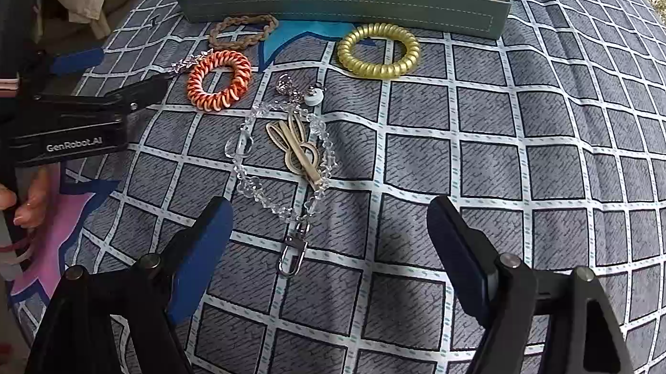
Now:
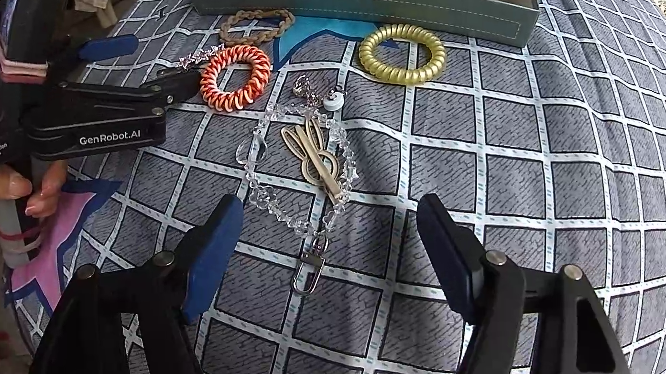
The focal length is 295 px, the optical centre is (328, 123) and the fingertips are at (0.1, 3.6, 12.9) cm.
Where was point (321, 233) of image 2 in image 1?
[304, 218]
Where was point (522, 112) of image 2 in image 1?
[496, 99]
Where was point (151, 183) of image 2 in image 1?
[147, 180]
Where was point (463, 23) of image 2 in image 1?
[437, 19]
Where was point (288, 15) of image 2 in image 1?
[271, 19]
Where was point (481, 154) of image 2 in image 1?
[455, 140]
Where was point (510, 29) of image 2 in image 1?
[483, 23]
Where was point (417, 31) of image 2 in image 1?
[393, 29]
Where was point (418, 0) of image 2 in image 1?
out of view
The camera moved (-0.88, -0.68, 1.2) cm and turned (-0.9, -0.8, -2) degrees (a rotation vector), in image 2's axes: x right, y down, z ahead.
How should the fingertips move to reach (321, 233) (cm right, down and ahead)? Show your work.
In image 1: (304, 218)
Lens distortion: too large to triangulate
Estimated depth ≈ 13.3 cm
Right of the camera ≈ -0.3 cm
Down from the camera ≈ 5.2 cm
From the fingertips = (right, down, depth) − fingertips = (-0.3, 5.2, 13.3) − (0.1, 3.6, 12.9) = (-0.4, 1.6, 0.4) cm
Between the fingers? maybe
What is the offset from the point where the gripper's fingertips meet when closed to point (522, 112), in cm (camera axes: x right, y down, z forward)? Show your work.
In image 1: (496, 99)
Lens distortion: too large to triangulate
Estimated depth ≈ 15.2 cm
Right of the camera ≈ 11.8 cm
Down from the camera ≈ -0.7 cm
From the fingertips = (right, down, depth) − fingertips = (11.8, -0.7, 15.2) − (0.1, 3.6, 12.9) = (11.7, -4.3, 2.3) cm
Between the fingers? no
